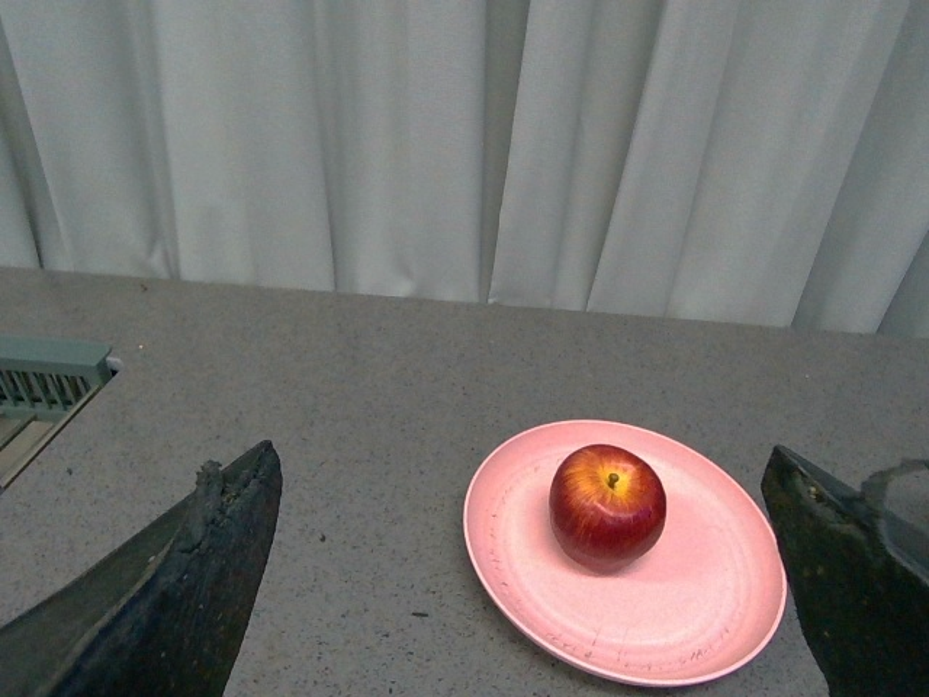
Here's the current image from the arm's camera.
the depth at the apple near (607, 504), in cm? Round it. Number only.

38

Tell me the width of the apple near (607, 504) in the real world. Use cm. Round it. Number only.

8

